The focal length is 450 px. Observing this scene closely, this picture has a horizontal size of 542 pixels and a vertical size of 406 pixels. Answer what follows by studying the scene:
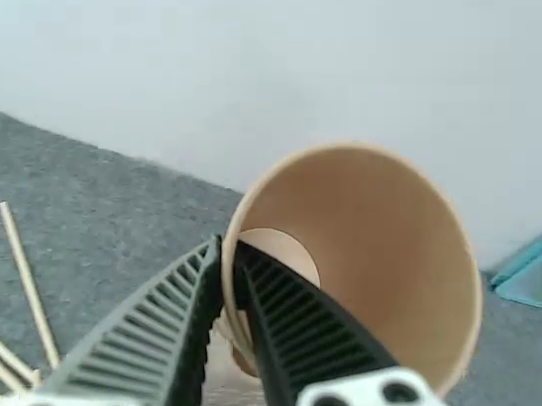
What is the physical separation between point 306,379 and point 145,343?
3.3 cm

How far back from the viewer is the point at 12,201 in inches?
15.14

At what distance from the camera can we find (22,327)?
13.22 inches

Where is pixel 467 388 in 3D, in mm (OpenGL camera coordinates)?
(225, -213, -519)

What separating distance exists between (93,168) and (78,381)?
15.42 inches

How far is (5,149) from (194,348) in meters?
0.391

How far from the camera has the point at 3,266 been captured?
352 millimetres

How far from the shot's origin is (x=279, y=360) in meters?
0.090

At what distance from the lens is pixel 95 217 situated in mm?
414

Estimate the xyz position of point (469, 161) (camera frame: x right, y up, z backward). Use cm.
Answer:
(20.2, 4.2, -45.8)

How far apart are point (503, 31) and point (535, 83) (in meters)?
0.067

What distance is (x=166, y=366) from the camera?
85 millimetres

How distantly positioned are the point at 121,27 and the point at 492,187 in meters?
0.401

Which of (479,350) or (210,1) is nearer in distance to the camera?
(210,1)

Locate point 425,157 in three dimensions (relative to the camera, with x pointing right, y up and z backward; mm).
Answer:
(157, 46, -455)

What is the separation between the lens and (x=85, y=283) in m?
0.377

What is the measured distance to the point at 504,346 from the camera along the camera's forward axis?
0.592 metres

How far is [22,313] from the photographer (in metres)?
0.341

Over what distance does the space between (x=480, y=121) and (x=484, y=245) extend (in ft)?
0.669

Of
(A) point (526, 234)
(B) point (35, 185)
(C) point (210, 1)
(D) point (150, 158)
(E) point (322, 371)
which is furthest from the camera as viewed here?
(A) point (526, 234)

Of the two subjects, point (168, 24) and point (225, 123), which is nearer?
point (168, 24)

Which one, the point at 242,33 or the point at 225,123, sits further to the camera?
the point at 225,123

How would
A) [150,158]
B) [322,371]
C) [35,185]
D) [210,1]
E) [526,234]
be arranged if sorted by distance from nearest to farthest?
[322,371] → [210,1] → [35,185] → [150,158] → [526,234]
